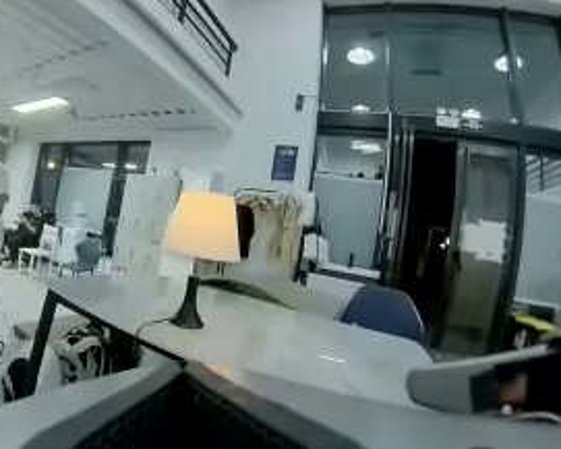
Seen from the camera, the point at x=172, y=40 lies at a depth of 2.48 metres.
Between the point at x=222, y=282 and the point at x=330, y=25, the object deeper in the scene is the point at x=330, y=25.
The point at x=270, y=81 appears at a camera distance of 4.09 metres.
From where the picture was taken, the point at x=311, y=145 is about 3.93 metres away.
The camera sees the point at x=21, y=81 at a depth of 2.85 metres.
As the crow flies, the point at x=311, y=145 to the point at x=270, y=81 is 1.08 metres.
